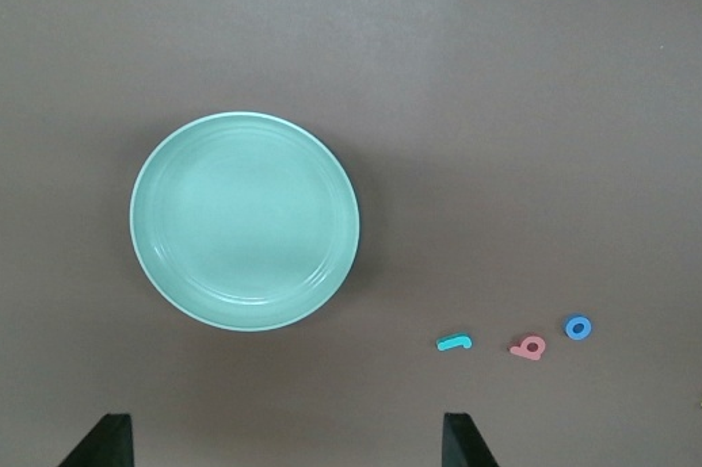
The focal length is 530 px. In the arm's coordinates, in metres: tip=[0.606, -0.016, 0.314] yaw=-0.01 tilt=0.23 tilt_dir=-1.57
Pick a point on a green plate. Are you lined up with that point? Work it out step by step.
Green plate: pixel (244, 221)
Where the gripper would land: (309, 185)
Error right in the picture: about -0.060 m
Error up in the picture: about -0.032 m
Picture right, in the arm's axes = (cos(yaw), sin(yaw)) = (cos(-0.01), sin(-0.01)) = (1.000, -0.010)
Picture up, in the arm's axes = (-sin(yaw), cos(yaw)) = (0.010, 1.000)
Move = error right * picture right + error up * picture up = -0.060 * (1.000, -0.010) + (-0.032) * (0.010, 1.000) = (-0.060, -0.031) m
Target = tip + move = (0.606, -0.016) + (-0.060, -0.031) = (0.546, -0.047) m
Length of the move = sqrt((-0.060)^2 + (-0.031)^2) = 0.068 m
Lined up (within 0.02 m)? 0.068 >= 0.02, so no
